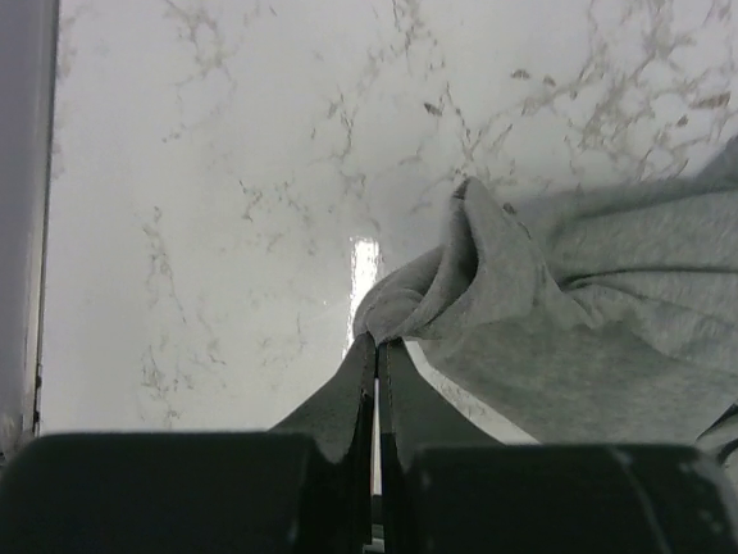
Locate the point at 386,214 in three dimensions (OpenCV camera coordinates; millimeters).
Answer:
(12, -44, 358)

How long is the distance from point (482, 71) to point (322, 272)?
180 millimetres

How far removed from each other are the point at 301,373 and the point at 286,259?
0.278 ft

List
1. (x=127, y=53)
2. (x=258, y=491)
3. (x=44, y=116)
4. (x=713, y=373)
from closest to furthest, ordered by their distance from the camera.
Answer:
1. (x=258, y=491)
2. (x=713, y=373)
3. (x=127, y=53)
4. (x=44, y=116)

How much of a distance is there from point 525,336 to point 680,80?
0.656 feet

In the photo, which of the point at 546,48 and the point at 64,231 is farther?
the point at 64,231

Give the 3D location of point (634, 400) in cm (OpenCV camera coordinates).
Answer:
(17.3, 8.1, 31.9)

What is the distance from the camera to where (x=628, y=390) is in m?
0.320

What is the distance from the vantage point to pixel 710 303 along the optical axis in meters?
0.298

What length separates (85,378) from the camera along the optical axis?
39.7cm

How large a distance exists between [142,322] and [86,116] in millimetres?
163

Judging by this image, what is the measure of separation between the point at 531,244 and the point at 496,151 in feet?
0.228

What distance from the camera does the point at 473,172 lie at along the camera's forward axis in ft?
1.141

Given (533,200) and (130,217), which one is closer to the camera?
(533,200)

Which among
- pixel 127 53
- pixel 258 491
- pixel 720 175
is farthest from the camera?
pixel 127 53

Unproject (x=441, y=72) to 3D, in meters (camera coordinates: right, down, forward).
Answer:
(0.050, -0.142, 0.348)

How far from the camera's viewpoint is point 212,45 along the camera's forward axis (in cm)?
36.9

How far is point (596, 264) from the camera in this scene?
1.039 ft

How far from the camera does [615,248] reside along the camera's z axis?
31.2cm

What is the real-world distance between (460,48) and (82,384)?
1.250 feet

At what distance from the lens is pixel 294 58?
361 mm

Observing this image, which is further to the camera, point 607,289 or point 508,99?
point 508,99

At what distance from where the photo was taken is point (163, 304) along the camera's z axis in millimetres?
384
